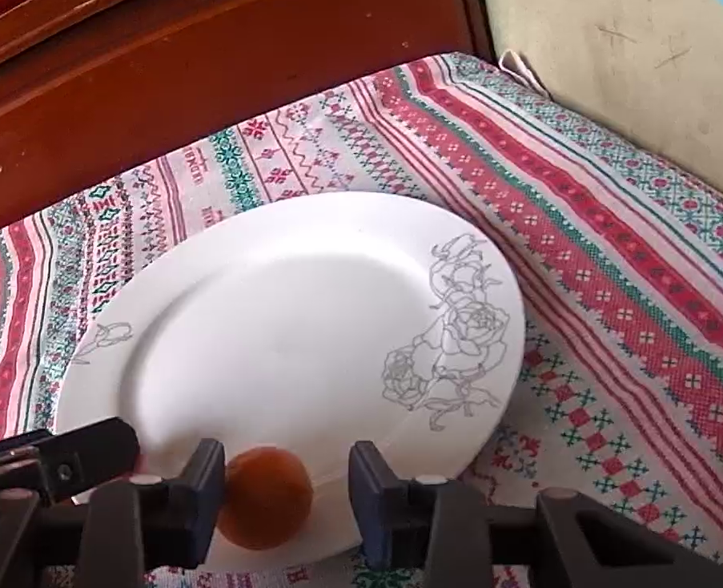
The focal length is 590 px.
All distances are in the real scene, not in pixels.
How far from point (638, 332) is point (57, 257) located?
353mm

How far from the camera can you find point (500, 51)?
17.35 inches

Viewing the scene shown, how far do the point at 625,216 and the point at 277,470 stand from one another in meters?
0.20

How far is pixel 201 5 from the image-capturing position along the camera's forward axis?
35.4 centimetres

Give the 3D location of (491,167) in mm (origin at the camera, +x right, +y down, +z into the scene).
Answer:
(74, -70, 324)

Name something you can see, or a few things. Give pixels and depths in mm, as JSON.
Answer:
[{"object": "white plate", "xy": [289, 255], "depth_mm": 301}, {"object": "small orange fruit", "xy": [265, 498], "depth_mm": 138}]

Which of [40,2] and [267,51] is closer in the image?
[40,2]

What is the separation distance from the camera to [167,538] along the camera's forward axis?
0.307ft

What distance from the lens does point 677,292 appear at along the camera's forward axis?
8.73 inches

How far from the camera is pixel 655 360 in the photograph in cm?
20.3

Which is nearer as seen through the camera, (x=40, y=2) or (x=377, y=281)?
(x=377, y=281)

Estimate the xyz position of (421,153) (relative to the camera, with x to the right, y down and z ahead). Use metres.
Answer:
(0.037, -0.084, 0.353)

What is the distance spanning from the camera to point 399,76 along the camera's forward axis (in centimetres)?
41.3

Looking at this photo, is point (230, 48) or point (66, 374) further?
point (230, 48)

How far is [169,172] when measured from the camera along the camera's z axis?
1.298 feet

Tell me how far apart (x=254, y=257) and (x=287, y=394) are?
95 mm

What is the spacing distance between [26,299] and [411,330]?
0.848 feet

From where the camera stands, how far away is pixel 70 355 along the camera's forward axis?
286mm
